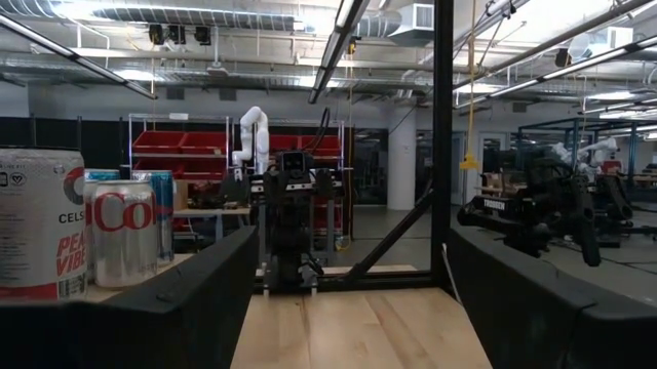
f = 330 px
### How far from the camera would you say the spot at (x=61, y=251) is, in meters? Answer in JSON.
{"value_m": 0.27}

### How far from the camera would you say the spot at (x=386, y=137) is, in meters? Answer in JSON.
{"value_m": 5.42}

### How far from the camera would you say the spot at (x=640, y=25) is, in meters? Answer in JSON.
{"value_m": 3.62}

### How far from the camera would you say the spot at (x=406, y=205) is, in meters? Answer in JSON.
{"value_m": 5.41}

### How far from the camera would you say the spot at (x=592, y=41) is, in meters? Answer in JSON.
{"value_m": 3.88}

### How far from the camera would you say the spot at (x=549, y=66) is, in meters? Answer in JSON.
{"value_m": 4.50}

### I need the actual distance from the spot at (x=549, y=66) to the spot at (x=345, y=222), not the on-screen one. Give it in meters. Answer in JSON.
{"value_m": 3.53}

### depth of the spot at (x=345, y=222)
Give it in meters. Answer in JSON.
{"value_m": 4.11}

